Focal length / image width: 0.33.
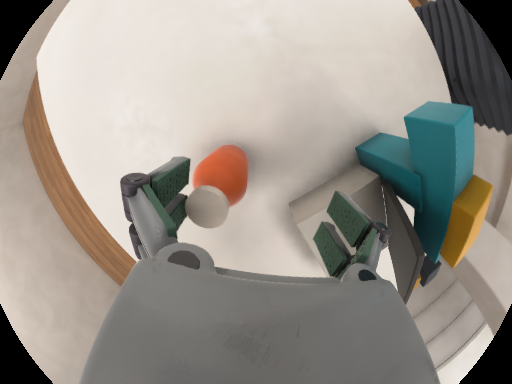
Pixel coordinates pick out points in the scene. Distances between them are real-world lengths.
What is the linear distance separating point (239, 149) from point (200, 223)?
12.1 centimetres

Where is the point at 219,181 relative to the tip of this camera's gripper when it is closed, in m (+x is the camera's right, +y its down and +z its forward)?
(-0.033, -0.018, 0.006)

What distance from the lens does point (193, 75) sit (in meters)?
0.177

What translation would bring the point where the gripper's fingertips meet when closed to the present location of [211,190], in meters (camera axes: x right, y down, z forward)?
(-0.033, -0.010, -0.018)

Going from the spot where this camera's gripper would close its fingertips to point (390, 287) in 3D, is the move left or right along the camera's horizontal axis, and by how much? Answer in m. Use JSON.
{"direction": "right", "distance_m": 0.041}

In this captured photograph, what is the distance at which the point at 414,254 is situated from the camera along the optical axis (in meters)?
0.088

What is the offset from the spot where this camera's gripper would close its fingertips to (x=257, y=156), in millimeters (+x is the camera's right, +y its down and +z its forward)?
(-1, -58, 98)

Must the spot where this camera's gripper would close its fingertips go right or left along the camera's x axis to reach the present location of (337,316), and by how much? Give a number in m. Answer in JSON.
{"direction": "right", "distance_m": 0.016}

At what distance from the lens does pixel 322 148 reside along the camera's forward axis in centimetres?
22.2

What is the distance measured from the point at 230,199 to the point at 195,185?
0.035 metres

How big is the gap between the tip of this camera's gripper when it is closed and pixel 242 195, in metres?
0.038

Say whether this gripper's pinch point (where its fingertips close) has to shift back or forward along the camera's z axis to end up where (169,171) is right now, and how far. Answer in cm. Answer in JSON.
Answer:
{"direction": "back", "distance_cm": 4.5}

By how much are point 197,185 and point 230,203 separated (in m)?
0.034

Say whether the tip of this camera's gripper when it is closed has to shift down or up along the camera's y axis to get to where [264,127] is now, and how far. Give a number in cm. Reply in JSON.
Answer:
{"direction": "up", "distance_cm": 9.4}

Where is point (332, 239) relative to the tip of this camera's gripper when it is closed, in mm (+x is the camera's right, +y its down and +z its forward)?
(55, 26, -14)

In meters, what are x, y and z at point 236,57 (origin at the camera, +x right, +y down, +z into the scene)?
(-0.025, -0.175, 0.169)

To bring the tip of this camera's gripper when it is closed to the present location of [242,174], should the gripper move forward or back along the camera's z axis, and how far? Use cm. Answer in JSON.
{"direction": "forward", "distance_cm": 2.7}

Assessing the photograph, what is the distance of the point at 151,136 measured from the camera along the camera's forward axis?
209 millimetres

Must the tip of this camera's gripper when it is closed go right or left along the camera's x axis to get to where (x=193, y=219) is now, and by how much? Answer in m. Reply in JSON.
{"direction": "left", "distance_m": 0.050}

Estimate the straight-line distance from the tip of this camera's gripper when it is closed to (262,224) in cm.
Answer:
15.1
